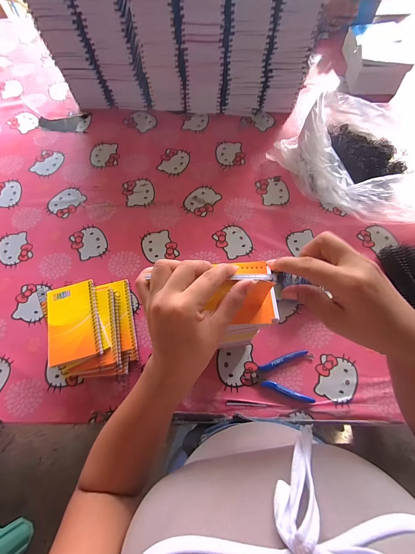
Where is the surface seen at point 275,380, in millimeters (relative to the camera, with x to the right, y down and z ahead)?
(123, 188, 493)

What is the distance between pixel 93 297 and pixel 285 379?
0.373 metres

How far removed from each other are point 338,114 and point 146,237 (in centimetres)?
55.9

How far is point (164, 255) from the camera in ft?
1.937

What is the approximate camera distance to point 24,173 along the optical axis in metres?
0.679

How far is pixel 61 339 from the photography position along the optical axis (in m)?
0.443

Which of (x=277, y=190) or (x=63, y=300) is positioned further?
(x=277, y=190)

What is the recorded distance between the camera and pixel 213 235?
0.608 m

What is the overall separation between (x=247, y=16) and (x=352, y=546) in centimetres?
80.4

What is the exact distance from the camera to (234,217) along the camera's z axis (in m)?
0.625

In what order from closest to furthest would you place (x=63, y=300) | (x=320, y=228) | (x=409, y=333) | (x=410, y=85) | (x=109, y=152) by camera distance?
(x=409, y=333) → (x=63, y=300) → (x=320, y=228) → (x=109, y=152) → (x=410, y=85)

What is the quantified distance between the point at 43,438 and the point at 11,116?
4.271ft

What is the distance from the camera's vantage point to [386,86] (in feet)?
2.478

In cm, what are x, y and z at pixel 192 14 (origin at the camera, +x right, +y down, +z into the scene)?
(-3.1, -53.3, 55.3)

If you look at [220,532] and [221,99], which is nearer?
[220,532]

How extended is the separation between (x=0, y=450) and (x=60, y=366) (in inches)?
48.81

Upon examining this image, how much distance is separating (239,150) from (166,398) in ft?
2.083

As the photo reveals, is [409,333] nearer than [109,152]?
Yes

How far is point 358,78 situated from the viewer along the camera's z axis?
746mm

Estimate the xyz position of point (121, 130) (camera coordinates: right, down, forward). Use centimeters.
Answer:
(-23.2, -39.7, 73.6)

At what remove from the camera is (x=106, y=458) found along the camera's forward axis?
288 mm

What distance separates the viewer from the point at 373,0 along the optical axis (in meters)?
0.830

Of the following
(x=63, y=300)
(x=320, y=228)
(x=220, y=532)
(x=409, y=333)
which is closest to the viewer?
(x=220, y=532)
